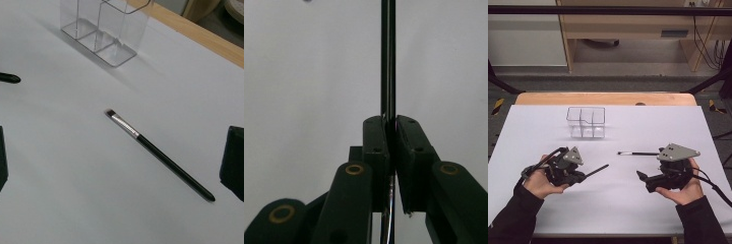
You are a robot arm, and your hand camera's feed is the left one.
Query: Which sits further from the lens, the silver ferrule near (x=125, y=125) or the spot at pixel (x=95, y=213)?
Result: The silver ferrule near (x=125, y=125), it's more distant.
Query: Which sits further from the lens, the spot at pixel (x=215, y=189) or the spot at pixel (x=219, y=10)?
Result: The spot at pixel (x=219, y=10), it's more distant.
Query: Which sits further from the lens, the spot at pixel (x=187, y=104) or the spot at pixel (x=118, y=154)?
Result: The spot at pixel (x=187, y=104), it's more distant.
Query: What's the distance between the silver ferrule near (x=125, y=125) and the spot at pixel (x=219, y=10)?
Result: About 197.2 cm apart.
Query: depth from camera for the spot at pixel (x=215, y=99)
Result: Estimated at 35.0 cm.
